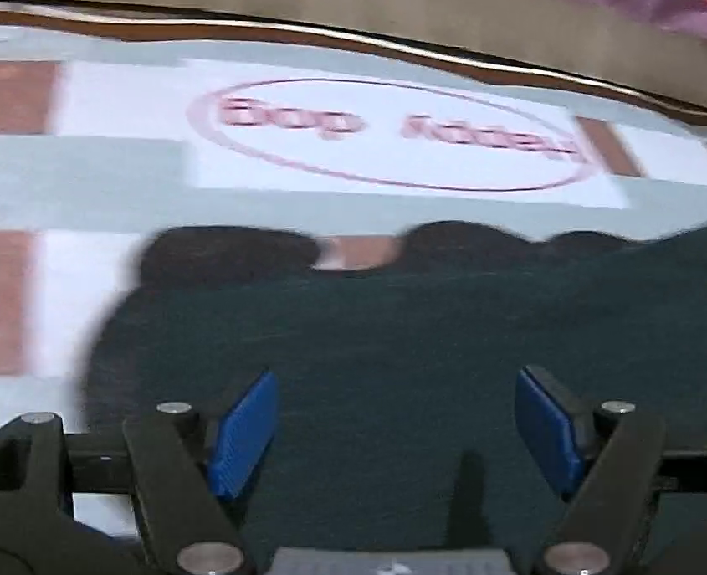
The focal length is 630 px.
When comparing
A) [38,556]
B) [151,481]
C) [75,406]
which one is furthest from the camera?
[75,406]

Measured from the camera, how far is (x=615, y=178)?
0.422 metres

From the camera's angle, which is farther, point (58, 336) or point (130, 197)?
point (130, 197)

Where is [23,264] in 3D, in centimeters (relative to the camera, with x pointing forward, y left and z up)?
(23.6, 13.6, 0.7)

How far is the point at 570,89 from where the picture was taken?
484mm

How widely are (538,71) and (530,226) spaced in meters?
0.198

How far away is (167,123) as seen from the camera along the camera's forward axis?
314 millimetres

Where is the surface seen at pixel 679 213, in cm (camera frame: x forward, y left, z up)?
(42.5, -24.3, 5.3)

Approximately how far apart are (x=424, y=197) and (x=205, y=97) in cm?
13.4

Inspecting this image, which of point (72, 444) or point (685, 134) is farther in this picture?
point (685, 134)

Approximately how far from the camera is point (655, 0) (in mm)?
438

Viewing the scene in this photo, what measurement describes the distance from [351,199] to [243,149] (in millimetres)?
62

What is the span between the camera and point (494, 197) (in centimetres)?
36.0

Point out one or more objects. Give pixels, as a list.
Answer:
- dark green cloth (550,327)

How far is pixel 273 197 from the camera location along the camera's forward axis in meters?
0.304

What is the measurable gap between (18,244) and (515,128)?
0.322m

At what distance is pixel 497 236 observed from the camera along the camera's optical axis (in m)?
0.338

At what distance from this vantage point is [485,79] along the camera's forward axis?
44.7 centimetres
